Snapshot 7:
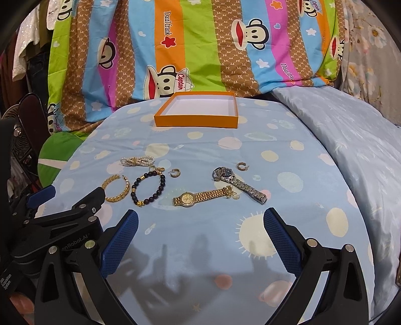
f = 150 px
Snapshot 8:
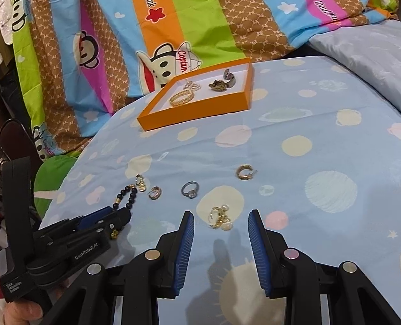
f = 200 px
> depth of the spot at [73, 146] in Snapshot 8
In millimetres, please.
The spot at [73, 146] in Snapshot 8 sits about 662 mm away.
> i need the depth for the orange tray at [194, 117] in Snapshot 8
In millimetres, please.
About 323 mm from the camera.
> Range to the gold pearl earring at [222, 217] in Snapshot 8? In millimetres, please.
Close to 174 mm.
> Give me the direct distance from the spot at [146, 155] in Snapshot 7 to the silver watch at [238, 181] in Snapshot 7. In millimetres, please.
Around 187 mm, point to point.
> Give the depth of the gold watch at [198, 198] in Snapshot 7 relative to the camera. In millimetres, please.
Depth: 221 mm.
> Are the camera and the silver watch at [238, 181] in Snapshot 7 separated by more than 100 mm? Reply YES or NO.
YES.
